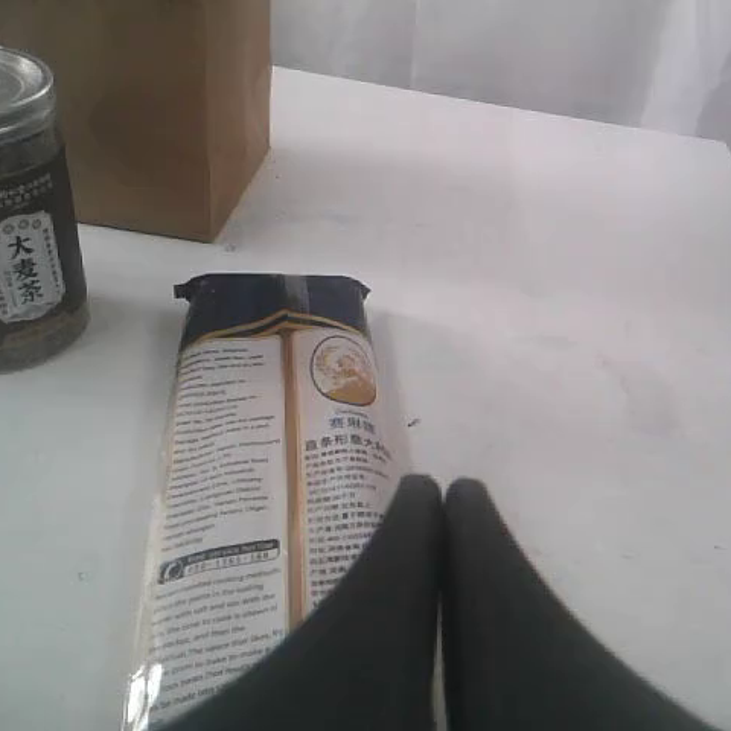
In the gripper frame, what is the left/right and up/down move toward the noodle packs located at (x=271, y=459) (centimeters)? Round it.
The in-plane displacement from the gripper axis to the noodle packs located at (x=271, y=459) amounts to 6 centimetres to the left and 7 centimetres down.
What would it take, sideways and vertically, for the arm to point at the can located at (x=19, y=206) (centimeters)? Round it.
About 17 centimetres to the left and 1 centimetre up.
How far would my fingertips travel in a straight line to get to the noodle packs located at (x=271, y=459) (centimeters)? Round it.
About 18 centimetres.
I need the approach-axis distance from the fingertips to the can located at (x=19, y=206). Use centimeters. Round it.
Close to 20 centimetres.
